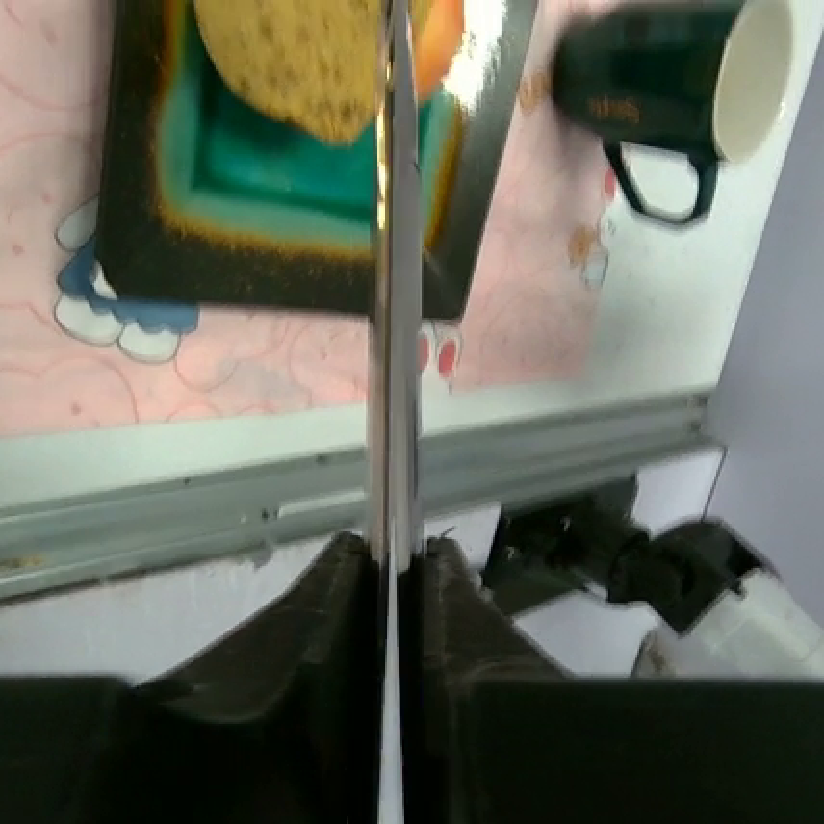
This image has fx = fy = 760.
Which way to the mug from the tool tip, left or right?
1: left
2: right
2
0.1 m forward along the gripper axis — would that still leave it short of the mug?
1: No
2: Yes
2
